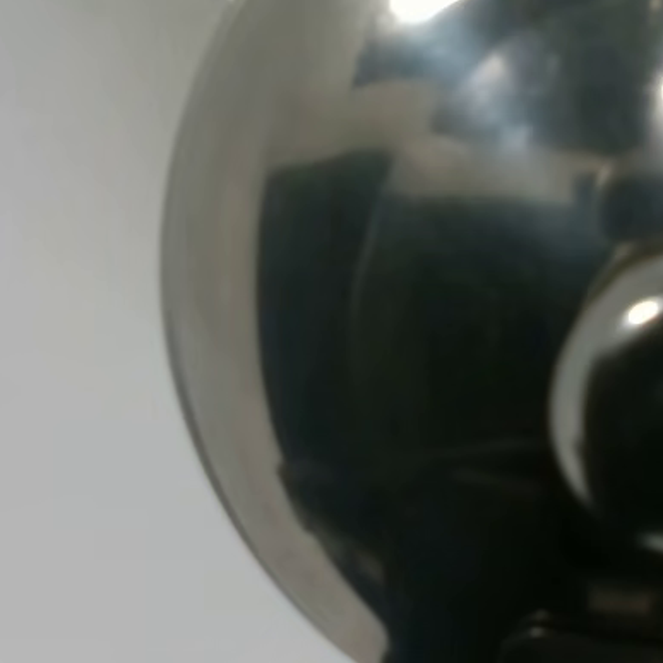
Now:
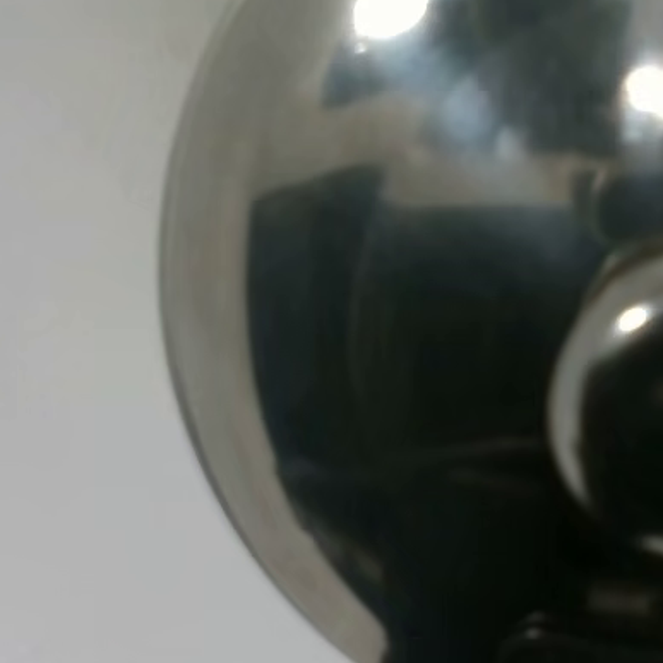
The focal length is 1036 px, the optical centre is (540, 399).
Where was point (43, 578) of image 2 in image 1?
out of view
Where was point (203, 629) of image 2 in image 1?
[104, 613]
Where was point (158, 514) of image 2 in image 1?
[62, 493]
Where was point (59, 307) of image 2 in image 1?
out of view
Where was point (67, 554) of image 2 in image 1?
out of view
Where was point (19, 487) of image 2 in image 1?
out of view
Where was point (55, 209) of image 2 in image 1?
out of view
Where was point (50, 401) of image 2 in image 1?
out of view
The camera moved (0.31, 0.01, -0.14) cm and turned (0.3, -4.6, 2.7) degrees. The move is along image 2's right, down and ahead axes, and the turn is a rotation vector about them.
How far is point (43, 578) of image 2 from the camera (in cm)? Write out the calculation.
Same point in image 1: out of view, so can't triangulate
Depth ≈ 38.3 cm
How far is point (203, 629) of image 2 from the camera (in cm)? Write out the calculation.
Same point in image 1: (104, 613)
Lens distortion: small
Corrected for the turn = (104, 613) rotated by (-0.3, 4.6, -2.7) degrees = (209, 630)
Disparity in x = 209 − 203 = 6 px, too small to triangulate
Depth ≈ 39.6 cm
